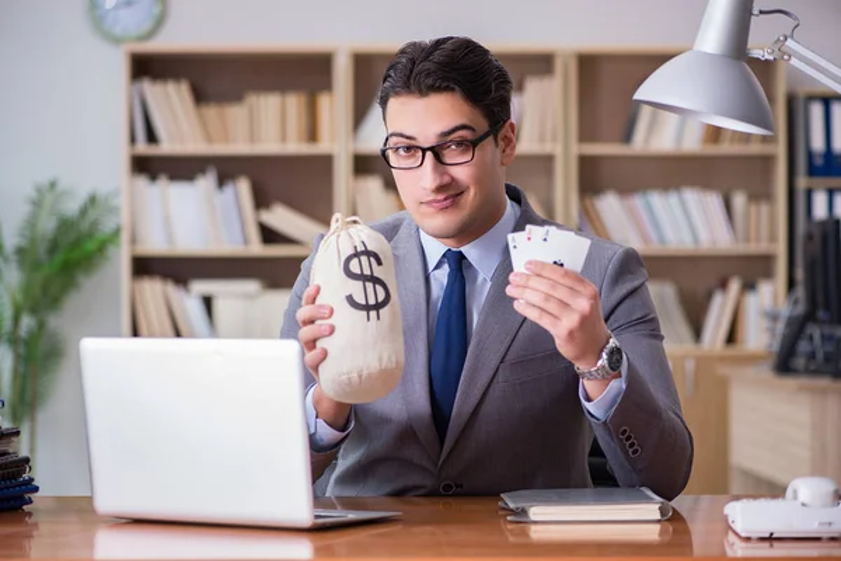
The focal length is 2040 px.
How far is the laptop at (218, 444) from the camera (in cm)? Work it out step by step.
Edges: (95, 508), (397, 514)
Physical size ≈ 34.9 cm
Size in the image = √((397 - 95)² + (514 - 508)²) = 302 px
Distance = focal length · physical size / size in the image = 2040 · 34.9 / 302 = 235.7 cm
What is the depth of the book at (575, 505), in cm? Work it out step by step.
Edges: (502, 506), (671, 504)
Physical size ≈ 20.0 cm
Size in the image = √((671 - 502)² + (506 - 504)²) = 169 px
Distance = focal length · physical size / size in the image = 2040 · 20.0 / 169 = 241.4 cm
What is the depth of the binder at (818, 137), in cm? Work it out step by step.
Edges: (817, 98), (819, 176)
Physical size ≈ 22.7 cm
Size in the image = √((819 - 817)² + (176 - 98)²) = 78 px
Distance = focal length · physical size / size in the image = 2040 · 22.7 / 78 = 593.7 cm
